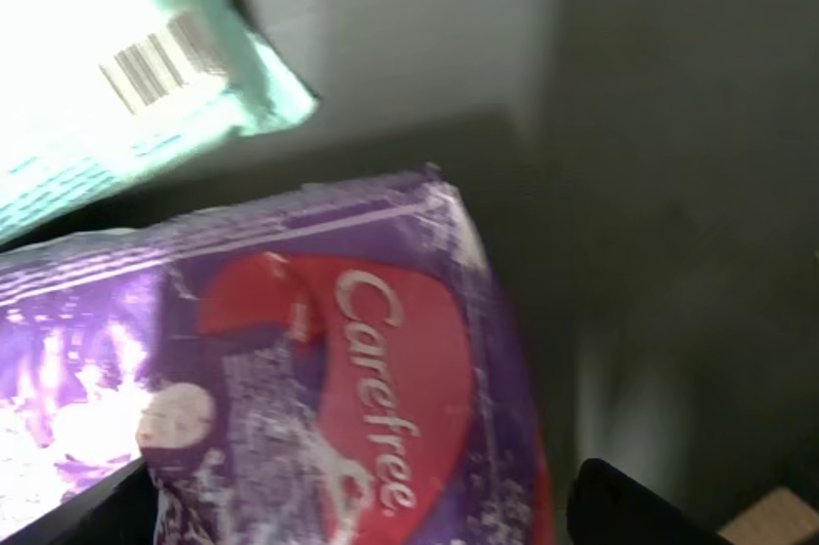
<question>How far forward along the gripper's pointing direction does the purple liner pack @ column 262, row 344 sit relative to the gripper's fingertips?</question>
<answer>0.6 cm</answer>
<question>Does aligning the hand with the purple liner pack @ column 262, row 344 involve moving right? Yes or no?</question>
<answer>No</answer>
<question>Please state the horizontal and vertical adjustment that aligns the gripper's axis with the teal packet @ column 17, row 102.</question>
<answer>6.4 cm to the left / 6.1 cm up</answer>
<question>How far must the jaws travel forward to reach the level of the teal packet @ column 17, row 102?</question>
<answer>3.6 cm</answer>
